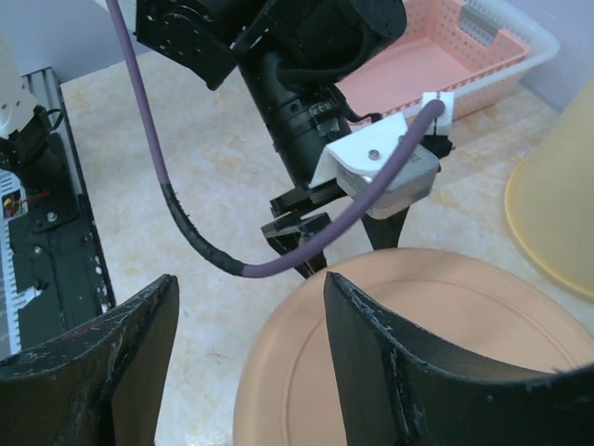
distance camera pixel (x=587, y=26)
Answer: 59.0 centimetres
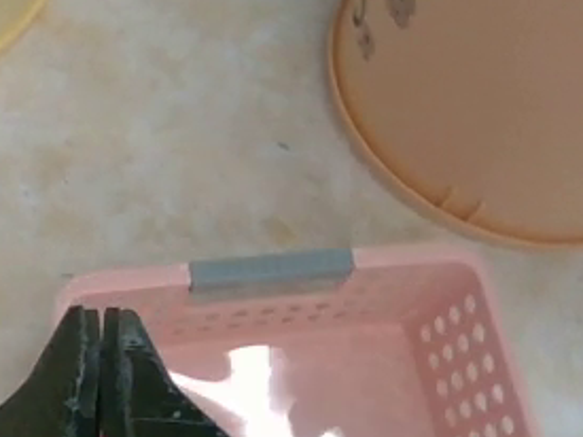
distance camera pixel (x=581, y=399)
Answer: 54.2 centimetres
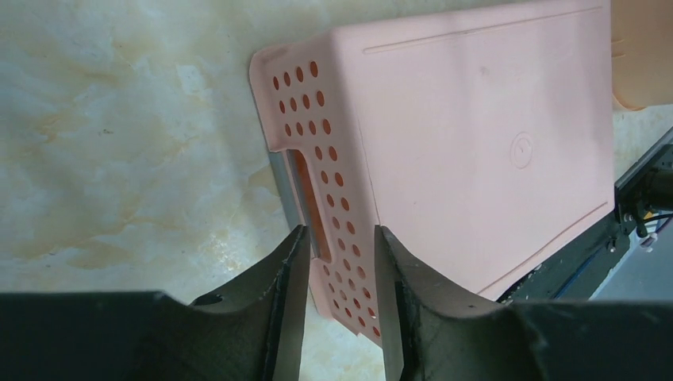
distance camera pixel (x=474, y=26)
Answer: 19.5 centimetres
